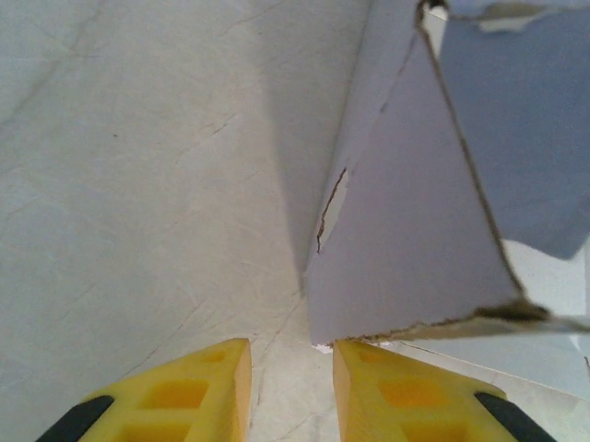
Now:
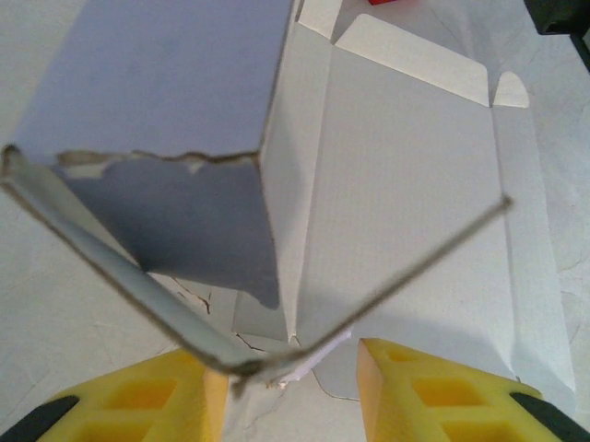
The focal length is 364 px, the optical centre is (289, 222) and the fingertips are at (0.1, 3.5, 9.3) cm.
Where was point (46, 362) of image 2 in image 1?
[204, 289]
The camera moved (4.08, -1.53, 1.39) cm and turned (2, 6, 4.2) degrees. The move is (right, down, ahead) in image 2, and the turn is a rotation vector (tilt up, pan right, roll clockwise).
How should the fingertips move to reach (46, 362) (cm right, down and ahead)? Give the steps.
Match in image 1: (204, 289)
Lens distortion: small
Corrected for the turn = (204, 289) rotated by (-2, -6, -4.2) degrees = (168, 312)
Disparity in x = 168 − 46 = 122 px
Pixels from centre = 168 − 289 = -121 px
Depth = (focal length × move right − pixels from centre × move ahead) / disparity = (364 × 4.08 − (-121) × 1.39) / 122 = (1485.12 − (-168.19)) / 122 = 1653.31 / 122 = 13.6 cm
Right of the camera = (x − centre x) × depth / focal length = (46 − 289) × 13.6 / 364 = -9.1 cm
Down from the camera = (y − centre y) × depth / focal length = (362 − 222) × 13.6 / 364 = 5.2 cm
From the fingertips = (right, down, depth) − fingertips = (-9.1, 5.2, 13.6) − (0.1, 3.5, 9.3) = (-9.2, 1.7, 4.3) cm
If I closed now, would that point be between the fingertips? no
